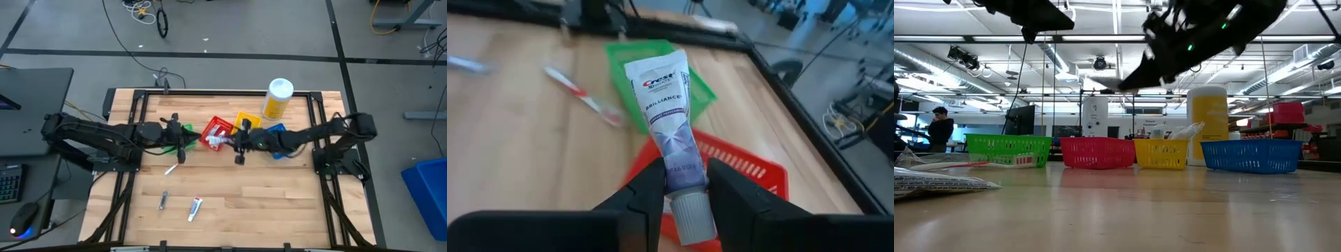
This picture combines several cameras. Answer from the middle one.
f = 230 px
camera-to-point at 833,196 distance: 31.4 cm
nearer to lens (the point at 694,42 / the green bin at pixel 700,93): The green bin at pixel 700,93
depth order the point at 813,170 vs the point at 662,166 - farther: The point at 813,170
